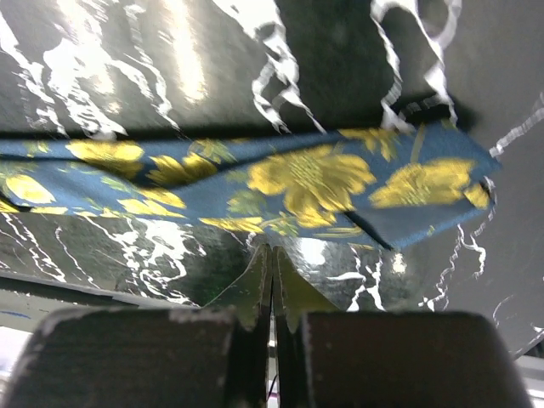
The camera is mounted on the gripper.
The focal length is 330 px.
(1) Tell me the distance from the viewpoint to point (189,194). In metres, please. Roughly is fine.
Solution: 0.15 metres
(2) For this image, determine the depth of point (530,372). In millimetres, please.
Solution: 265 millimetres
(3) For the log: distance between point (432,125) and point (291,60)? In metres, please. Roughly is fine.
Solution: 0.05 metres
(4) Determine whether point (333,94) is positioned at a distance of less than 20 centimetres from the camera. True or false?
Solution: True
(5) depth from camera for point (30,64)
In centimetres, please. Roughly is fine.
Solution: 14 centimetres
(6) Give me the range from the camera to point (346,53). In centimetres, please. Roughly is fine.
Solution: 11 centimetres
